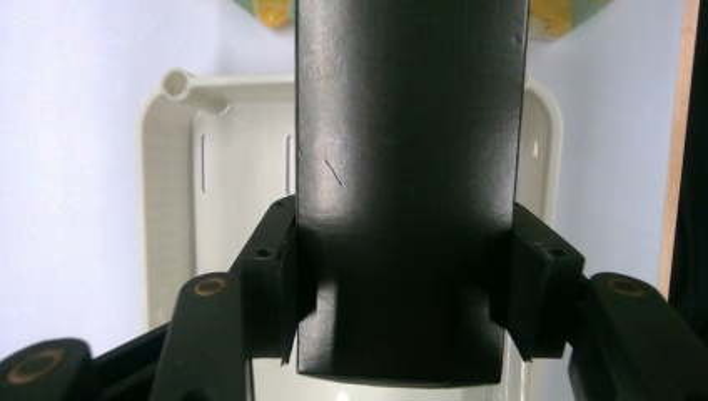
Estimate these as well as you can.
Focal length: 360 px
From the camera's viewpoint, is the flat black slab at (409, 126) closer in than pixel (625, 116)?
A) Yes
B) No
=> A)
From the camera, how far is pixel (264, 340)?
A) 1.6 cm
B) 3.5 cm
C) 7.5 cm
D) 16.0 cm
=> C)
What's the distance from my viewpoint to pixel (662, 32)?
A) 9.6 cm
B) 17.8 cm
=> B)
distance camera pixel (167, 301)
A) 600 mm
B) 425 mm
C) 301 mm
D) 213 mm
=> D)
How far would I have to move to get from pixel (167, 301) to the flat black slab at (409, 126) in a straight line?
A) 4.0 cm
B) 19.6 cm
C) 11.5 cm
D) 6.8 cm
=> B)
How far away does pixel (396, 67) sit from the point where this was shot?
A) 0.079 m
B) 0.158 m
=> A)
